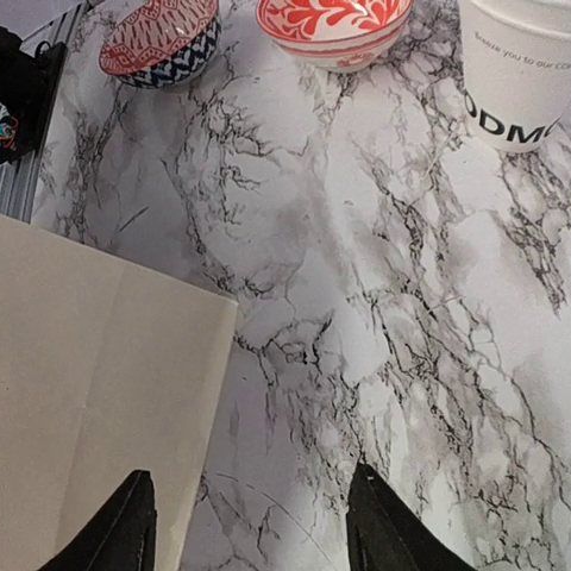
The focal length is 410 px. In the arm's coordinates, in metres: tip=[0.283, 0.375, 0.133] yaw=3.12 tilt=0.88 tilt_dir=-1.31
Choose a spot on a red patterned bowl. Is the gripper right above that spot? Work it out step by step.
Red patterned bowl: at (324, 42)
Spot straight below the gripper: (323, 460)
Gap right in the image: about 0.032 m
Gap up in the image: about 0.237 m
Image right, in the arm's axes = (cos(yaw), sin(yaw)) = (cos(3.12), sin(3.12)) = (-1.000, 0.022)
Image up, in the arm's axes = (-sin(yaw), cos(yaw)) = (-0.022, -1.000)
Move = gap right * image right + gap up * image up = 0.032 * (-1.000, 0.022) + 0.237 * (-0.022, -1.000) = (-0.037, -0.236) m
Goal = tip + move = (0.283, 0.375) + (-0.037, -0.236) = (0.246, 0.139) m
Length of the move = sqrt((-0.037)^2 + (-0.236)^2) = 0.239 m
Lined up (within 0.02 m)? 0.239 >= 0.02, so no
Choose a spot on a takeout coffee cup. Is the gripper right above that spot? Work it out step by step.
Takeout coffee cup: at (522, 70)
Spot straight below the gripper: (323, 460)
Gap right in the image: about 0.129 m
Gap up in the image: about 0.165 m
Image right, in the arm's axes = (cos(yaw), sin(yaw)) = (cos(3.12), sin(3.12)) = (-1.000, 0.022)
Image up, in the arm's axes = (-sin(yaw), cos(yaw)) = (-0.022, -1.000)
Move = gap right * image right + gap up * image up = 0.129 * (-1.000, 0.022) + 0.165 * (-0.022, -1.000) = (-0.133, -0.162) m
Goal = tip + move = (0.283, 0.375) + (-0.133, -0.162) = (0.150, 0.213) m
Length of the move = sqrt((-0.133)^2 + (-0.162)^2) = 0.210 m
Lined up (within 0.02 m)? 0.210 >= 0.02, so no
